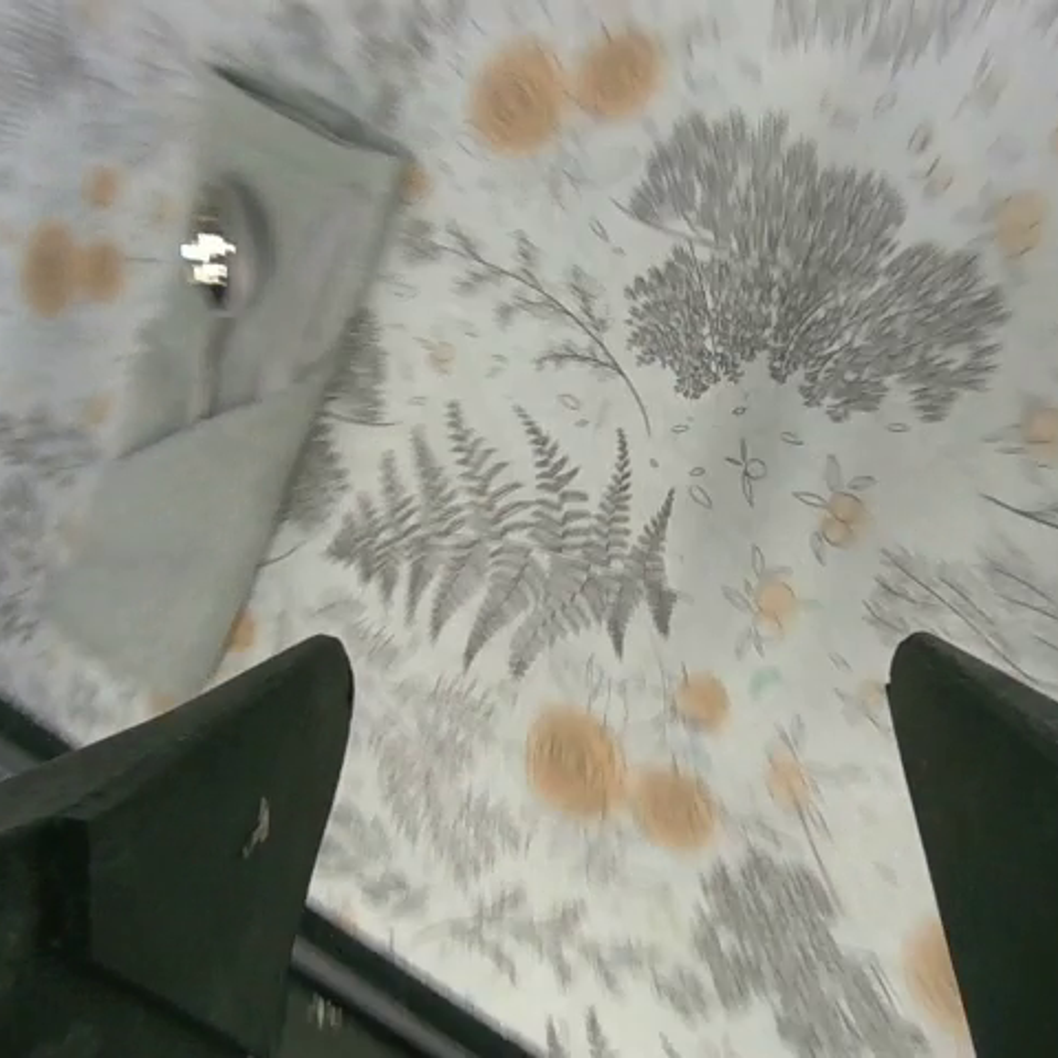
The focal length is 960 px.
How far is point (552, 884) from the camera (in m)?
0.350
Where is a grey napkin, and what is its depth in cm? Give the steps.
Pixel: (144, 596)
Endpoints: (131, 679), (314, 99)
Span in pixels = sqrt((314 - 131)**2 + (679 - 99)**2) = 608 px
Actual span ~ 27.9 cm
Depth = focal length * actual span / span in pixels = 960 * 27.9 / 608 = 44.1 cm
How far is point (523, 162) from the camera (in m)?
0.340
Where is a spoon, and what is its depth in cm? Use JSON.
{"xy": [228, 247], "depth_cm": 41.2}
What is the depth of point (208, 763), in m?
0.100
